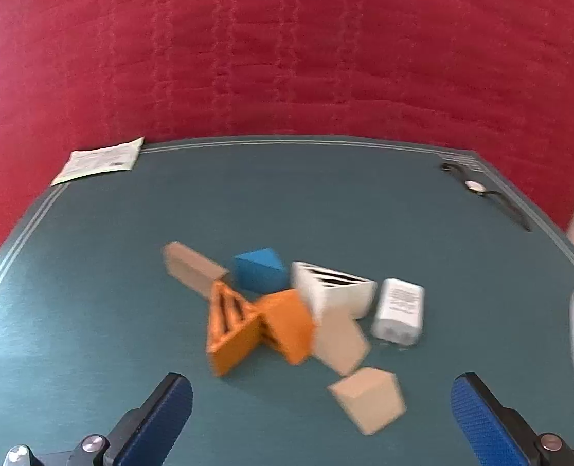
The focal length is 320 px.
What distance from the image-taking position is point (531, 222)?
1.209 feet

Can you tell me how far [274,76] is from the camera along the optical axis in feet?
1.585

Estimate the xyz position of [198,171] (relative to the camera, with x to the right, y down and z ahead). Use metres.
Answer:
(-0.120, -0.085, 0.414)

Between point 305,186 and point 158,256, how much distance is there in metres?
0.195

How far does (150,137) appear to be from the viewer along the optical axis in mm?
502

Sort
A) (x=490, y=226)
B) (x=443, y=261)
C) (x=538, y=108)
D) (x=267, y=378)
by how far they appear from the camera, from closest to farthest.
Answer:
(x=267, y=378) → (x=443, y=261) → (x=490, y=226) → (x=538, y=108)

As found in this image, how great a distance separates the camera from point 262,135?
525 mm

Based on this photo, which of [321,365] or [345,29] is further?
[345,29]

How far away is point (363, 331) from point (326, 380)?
50 mm

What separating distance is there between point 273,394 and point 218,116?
0.455m

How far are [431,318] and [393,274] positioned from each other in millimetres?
55

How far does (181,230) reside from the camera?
309mm

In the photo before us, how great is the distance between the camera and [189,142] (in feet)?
1.645

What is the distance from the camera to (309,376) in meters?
0.187

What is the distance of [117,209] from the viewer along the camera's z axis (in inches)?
13.50

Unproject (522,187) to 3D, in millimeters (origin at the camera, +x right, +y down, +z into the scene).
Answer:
(570, -137, 623)

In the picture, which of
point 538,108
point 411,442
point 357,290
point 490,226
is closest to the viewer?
point 411,442

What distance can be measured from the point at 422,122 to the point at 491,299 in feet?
1.347

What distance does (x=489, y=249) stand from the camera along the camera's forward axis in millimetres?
305

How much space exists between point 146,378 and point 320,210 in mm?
240

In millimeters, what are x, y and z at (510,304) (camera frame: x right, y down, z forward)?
(208, 60, 237)

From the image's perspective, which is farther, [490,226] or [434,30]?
[434,30]
